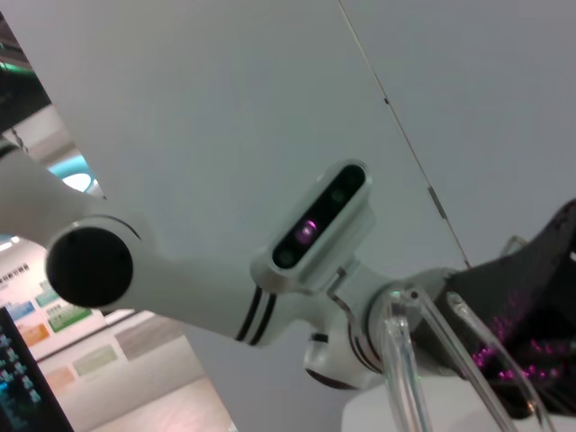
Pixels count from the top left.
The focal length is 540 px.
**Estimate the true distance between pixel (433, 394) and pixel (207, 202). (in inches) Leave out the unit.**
13.7

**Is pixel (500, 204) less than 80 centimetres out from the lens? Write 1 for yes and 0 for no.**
1

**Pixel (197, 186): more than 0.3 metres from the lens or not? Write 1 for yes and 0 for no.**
1

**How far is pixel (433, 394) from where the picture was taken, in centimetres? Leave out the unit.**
61.4

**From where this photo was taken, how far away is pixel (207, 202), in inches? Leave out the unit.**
26.9

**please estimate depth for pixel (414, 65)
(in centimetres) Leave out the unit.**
62.4

